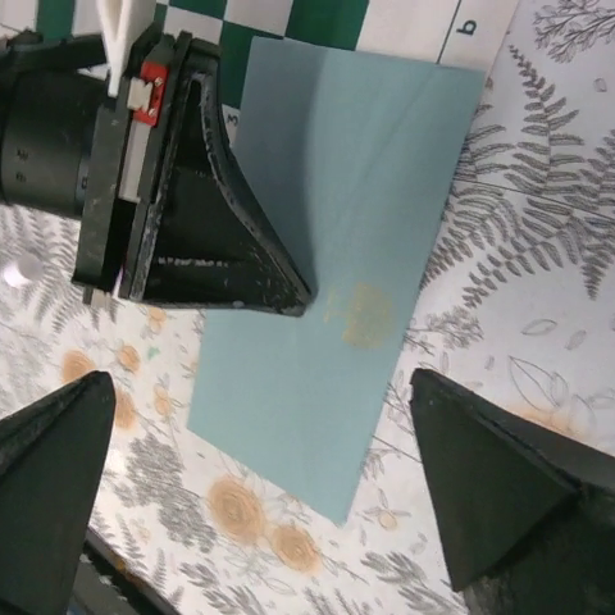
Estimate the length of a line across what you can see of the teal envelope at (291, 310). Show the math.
True size ≈ 21.8 cm
Endpoints: (244, 462), (371, 54)
Apparent size = √((371 - 244)² + (462 - 54)²) = 427 px
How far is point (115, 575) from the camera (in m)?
0.418
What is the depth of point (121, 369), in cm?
36.4
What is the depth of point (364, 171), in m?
0.242
